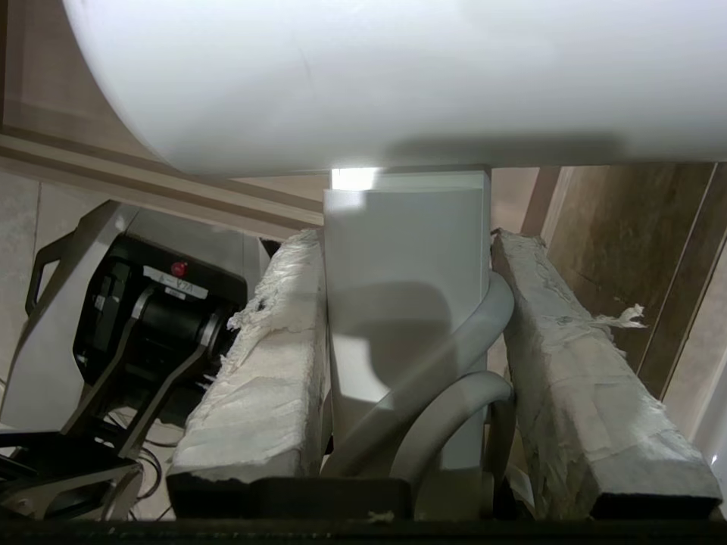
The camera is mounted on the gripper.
Give me the depth of the spot at (6,319).
a) 73 cm
b) 130 cm
b)

please estimate depth for the spot at (35,393)
a) 106 cm
b) 31 cm
c) 57 cm
a)

Please tell me the depth of the spot at (672,225) as seen from the camera.
a) 27 cm
b) 126 cm
c) 58 cm
c)

What is the distance between the camera and the spot at (228,219)?
a) 36 cm
b) 67 cm
b)

Guess how far the spot at (86,362) is from the lens.
a) 103 cm
b) 166 cm
a)

What depth would a depth sensor at the camera report for the spot at (26,376)?
a) 104 cm
b) 60 cm
a)

